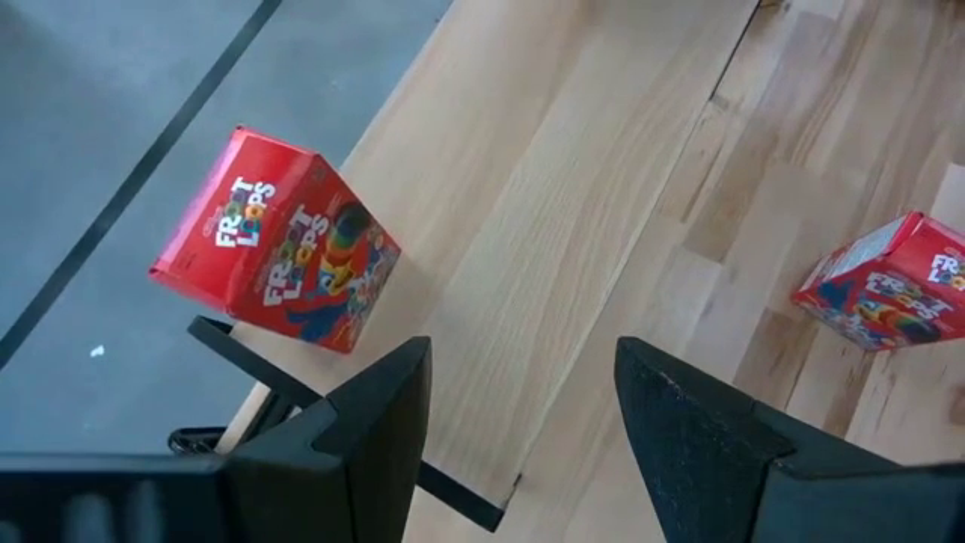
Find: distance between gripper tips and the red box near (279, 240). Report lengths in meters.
0.13
